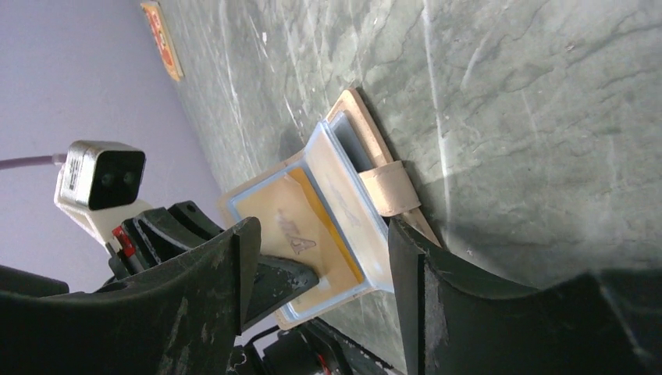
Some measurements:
Input: How far is point x=212, y=162 beyond point x=105, y=243 as seen from the camera? (in millimetres) No need to be exact. Answer in a sentence.
Output: The front-to-back separation from point x=105, y=243 back to point x=212, y=162 is 409 millimeters.
Input: Check whether the distance from the camera to point x=325, y=145 is below 90 millimeters.
Output: No.
Input: how far away is point x=325, y=145 from point x=230, y=172
(in millimetres) No need to be exact. Answer in a sentence.
Output: The distance separating point x=230, y=172 and point x=325, y=145 is roughly 371 millimeters.
Input: Which one is closer up, point x=419, y=255 or point x=230, y=172? Answer in a sentence.
Output: Checking point x=419, y=255 against point x=230, y=172, the one with less depth is point x=419, y=255.
Input: Pick the nearer of point x=250, y=205 and point x=432, y=232. Answer in a sentence.
Output: Looking at point x=250, y=205 and point x=432, y=232, what sits nearer the lens is point x=432, y=232.
Input: How long would a straight line from point x=432, y=232 to point x=250, y=205 be? (in millimetres) No need to be exact. Answer in a sentence.
Output: The Euclidean distance from point x=432, y=232 to point x=250, y=205 measures 126 millimeters.
